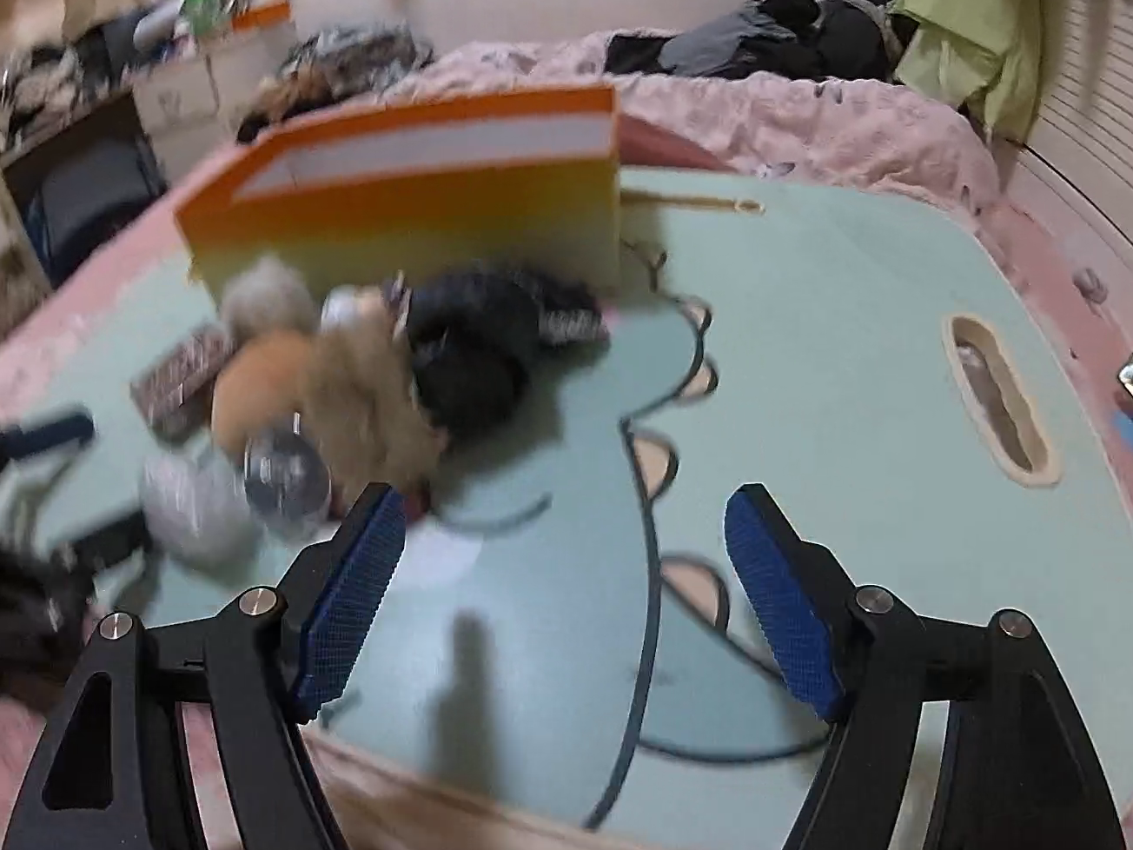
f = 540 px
Input: How broad is the black cloth at (x=480, y=325)?
(a) 10 millimeters (b) 22 millimeters (c) 46 millimeters (d) 5 millimeters
Output: (c)
Input: I'd like the distance from the camera to the black cloth at (x=480, y=325).
(a) 305 millimeters (b) 156 millimeters (c) 80 millimeters (d) 41 millimeters
Output: (b)
